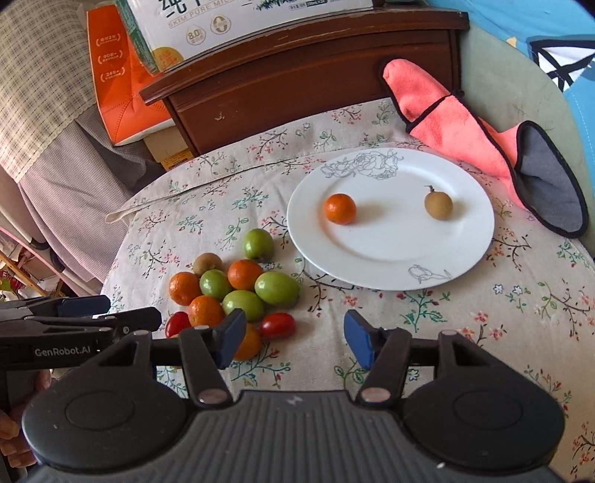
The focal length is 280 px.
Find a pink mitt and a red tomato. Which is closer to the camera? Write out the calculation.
Pink mitt: at (446, 123), depth ≈ 29.7 cm
Red tomato: at (277, 326), depth ≈ 19.7 cm
Depths: 19.7 < 29.7
Answer: red tomato
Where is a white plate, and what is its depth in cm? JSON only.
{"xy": [391, 268], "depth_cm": 20.7}
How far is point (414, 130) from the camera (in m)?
0.322
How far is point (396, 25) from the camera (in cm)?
25.3
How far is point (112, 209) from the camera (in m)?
0.517
